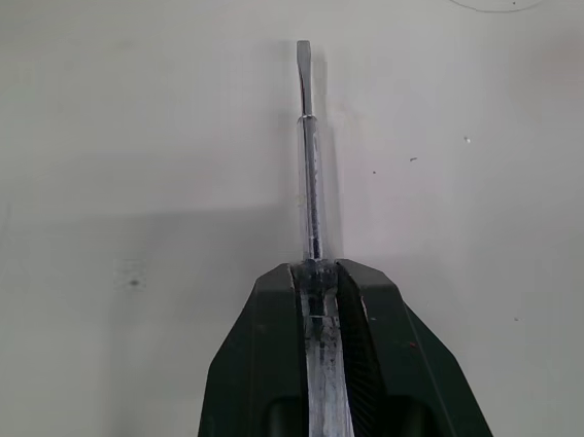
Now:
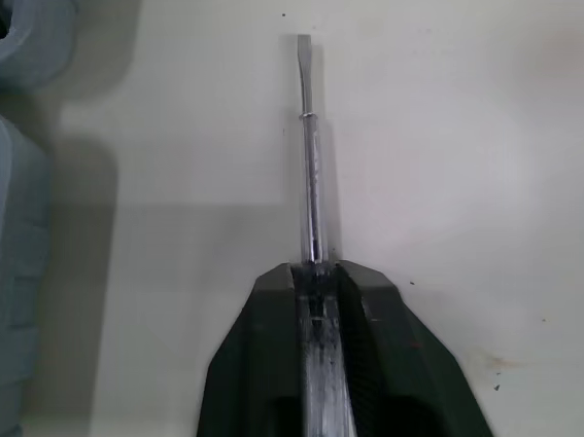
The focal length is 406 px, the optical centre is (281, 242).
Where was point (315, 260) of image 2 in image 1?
moved
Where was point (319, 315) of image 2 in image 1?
moved
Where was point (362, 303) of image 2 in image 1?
on the gripper
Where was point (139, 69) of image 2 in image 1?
out of view
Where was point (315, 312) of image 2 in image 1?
moved
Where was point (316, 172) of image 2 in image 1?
moved
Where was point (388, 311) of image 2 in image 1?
on the gripper
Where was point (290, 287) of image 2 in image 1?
on the gripper
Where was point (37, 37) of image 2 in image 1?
out of view
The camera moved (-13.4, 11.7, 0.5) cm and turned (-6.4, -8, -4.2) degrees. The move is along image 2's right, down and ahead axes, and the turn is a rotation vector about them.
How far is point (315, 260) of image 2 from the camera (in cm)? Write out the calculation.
In image 1: it moved, so can't triangulate
Estimated depth ≈ 10.2 cm
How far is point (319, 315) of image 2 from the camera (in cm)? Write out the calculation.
In image 1: it moved, so can't triangulate
Estimated depth ≈ 9.8 cm
